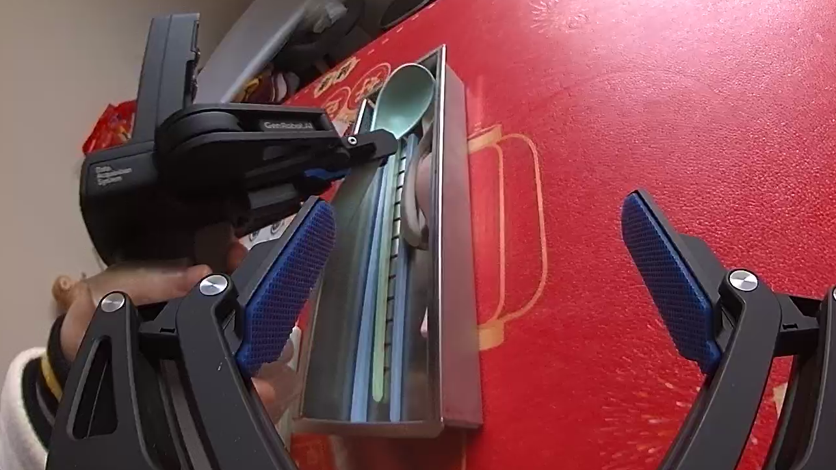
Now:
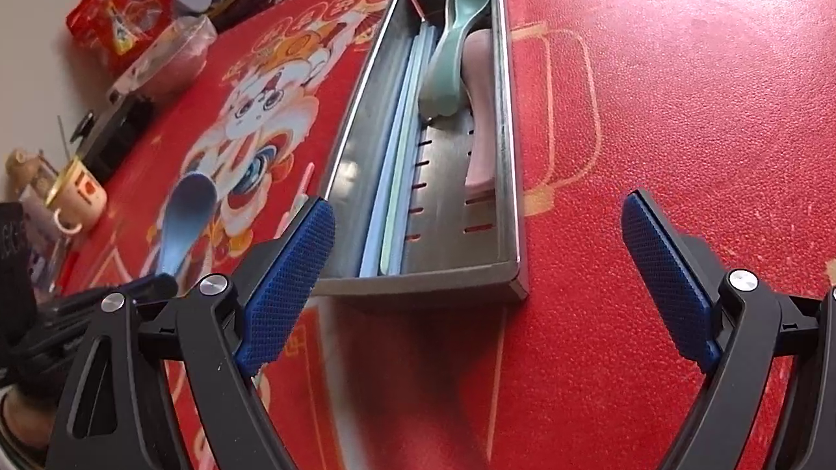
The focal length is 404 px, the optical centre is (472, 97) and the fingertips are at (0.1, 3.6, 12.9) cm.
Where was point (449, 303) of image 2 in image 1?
[416, 432]
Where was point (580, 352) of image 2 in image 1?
out of view
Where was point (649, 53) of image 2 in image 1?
[599, 154]
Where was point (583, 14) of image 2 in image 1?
[535, 111]
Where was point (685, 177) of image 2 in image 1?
[630, 307]
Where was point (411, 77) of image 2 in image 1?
[385, 195]
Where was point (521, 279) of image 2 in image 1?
[464, 419]
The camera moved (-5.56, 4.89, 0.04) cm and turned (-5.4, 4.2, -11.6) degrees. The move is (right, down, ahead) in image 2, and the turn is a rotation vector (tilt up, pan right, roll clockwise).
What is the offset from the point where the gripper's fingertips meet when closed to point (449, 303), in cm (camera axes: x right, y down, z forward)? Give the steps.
In image 1: (416, 432)
Lens distortion: too large to triangulate
Estimated depth ≈ 14.8 cm
Right of the camera ≈ -0.9 cm
Down from the camera ≈ 8.3 cm
Offset = (right, down, depth) − fingertips = (-0.9, 8.3, 14.8) − (0.1, 3.6, 12.9) = (-1.0, 4.7, 1.9) cm
Between the fingers? no
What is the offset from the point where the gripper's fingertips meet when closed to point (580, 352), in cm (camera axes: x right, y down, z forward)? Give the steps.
In image 1: out of view, so can't triangulate
Estimated depth ≈ 12.1 cm
Right of the camera ≈ 3.9 cm
Down from the camera ≈ 9.2 cm
Offset = (right, down, depth) − fingertips = (3.9, 9.2, 12.1) − (0.1, 3.6, 12.9) = (3.8, 5.6, -0.8) cm
Between the fingers? no
